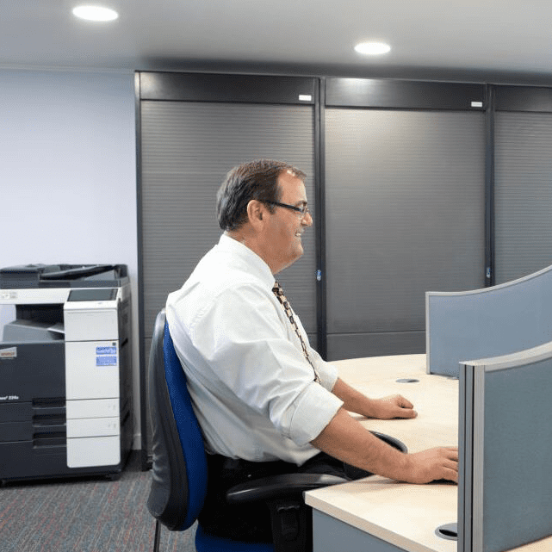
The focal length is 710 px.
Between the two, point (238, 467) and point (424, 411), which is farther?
point (424, 411)

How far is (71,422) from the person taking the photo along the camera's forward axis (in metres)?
3.50

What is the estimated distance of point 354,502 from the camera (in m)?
1.21

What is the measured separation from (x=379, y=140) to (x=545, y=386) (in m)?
3.04

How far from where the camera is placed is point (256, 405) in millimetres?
1343

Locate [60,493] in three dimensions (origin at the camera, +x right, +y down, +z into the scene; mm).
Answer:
(-1032, 1041, 3420)

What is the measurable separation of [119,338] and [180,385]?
2144 mm

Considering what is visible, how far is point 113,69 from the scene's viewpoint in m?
4.09

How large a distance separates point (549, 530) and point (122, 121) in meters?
3.58

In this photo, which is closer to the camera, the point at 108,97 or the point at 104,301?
the point at 104,301

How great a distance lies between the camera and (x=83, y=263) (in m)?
4.15

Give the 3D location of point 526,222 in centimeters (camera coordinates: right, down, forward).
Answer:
(144, -31, 410)

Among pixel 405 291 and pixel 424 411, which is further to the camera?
pixel 405 291

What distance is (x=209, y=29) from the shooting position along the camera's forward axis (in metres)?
3.30

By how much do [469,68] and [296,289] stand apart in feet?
5.23

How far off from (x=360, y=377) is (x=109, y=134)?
2.49 m

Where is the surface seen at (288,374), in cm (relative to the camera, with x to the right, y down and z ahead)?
(2, 18, 133)

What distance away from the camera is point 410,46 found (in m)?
3.58

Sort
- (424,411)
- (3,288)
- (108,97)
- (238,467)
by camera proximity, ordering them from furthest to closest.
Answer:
(108,97) → (3,288) → (424,411) → (238,467)

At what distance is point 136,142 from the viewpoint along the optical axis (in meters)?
3.67

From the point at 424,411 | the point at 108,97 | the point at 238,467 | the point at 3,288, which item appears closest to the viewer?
the point at 238,467

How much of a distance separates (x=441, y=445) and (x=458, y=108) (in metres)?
2.82

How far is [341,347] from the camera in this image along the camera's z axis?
3910 mm
